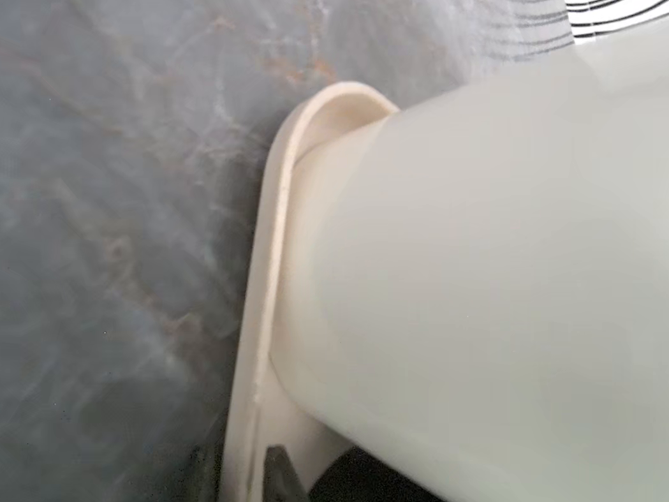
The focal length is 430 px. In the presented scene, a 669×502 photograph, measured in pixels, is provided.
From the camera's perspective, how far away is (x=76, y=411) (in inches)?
2.87

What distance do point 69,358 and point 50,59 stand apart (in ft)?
0.170

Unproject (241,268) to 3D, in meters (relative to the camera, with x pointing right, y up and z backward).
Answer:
(-0.024, -0.004, -0.105)

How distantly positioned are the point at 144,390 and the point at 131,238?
30 millimetres

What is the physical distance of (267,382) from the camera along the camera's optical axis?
0.337 feet

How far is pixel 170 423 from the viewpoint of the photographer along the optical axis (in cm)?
9.0

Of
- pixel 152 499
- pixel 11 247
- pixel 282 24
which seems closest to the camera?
pixel 11 247

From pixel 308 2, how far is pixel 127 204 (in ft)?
0.270

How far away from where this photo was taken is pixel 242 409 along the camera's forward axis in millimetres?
95

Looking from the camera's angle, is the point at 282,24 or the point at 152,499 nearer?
the point at 152,499

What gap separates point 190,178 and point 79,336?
0.039m

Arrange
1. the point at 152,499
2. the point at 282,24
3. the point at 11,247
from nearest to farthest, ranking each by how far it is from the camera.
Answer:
1. the point at 11,247
2. the point at 152,499
3. the point at 282,24

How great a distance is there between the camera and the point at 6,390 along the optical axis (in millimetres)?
63

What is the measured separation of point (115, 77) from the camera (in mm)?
77

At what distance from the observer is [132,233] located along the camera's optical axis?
0.081 metres

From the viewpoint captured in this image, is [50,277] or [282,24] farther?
[282,24]

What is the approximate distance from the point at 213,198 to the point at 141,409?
0.046 meters

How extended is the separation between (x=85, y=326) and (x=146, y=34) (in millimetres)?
58

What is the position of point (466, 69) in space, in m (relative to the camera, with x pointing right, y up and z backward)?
(0.060, 0.081, -0.216)

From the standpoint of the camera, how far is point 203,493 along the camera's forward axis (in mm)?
76

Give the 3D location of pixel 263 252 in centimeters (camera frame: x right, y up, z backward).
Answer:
(-1.7, 0.0, -9.7)

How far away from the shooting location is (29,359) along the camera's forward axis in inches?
2.61
